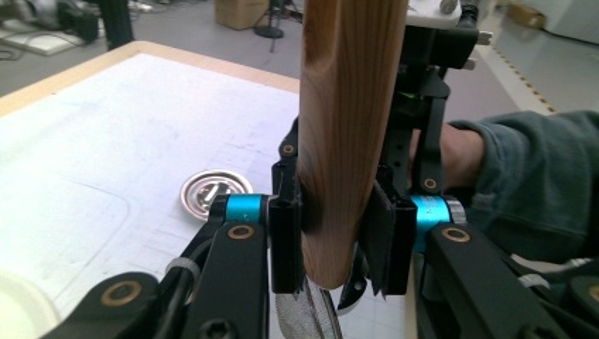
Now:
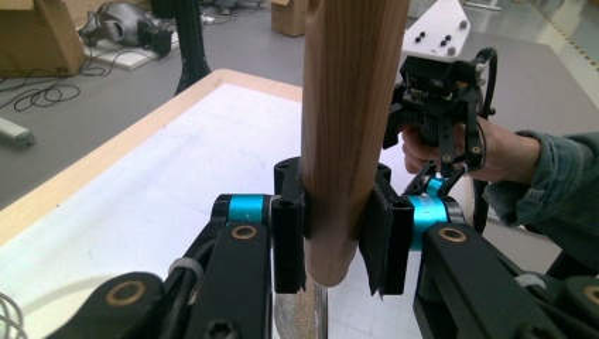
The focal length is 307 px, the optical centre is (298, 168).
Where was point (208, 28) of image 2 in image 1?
[144, 17]
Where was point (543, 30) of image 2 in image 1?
hidden
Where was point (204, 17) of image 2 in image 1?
[139, 4]
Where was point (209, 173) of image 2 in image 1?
[106, 143]
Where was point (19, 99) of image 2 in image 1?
out of view
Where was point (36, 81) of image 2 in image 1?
out of view
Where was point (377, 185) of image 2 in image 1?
on the gripper
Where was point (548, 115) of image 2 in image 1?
[478, 110]
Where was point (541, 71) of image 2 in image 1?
[471, 71]
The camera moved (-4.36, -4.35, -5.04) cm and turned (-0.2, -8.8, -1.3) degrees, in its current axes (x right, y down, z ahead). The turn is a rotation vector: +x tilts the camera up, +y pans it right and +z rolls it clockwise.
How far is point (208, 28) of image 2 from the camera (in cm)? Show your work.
Match in image 1: (144, 17)
Lens distortion: small
With the camera's turn undone = (144, 17) rotated by (0.2, 8.8, 1.3) degrees = (202, 22)
Shift in x = 202 - 208 = -6 px, too small to triangulate
Depth by eye ≈ 280.8 cm
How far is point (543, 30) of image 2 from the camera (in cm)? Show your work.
Match in image 1: hidden, so can't triangulate
Depth by eye ≈ 381.8 cm
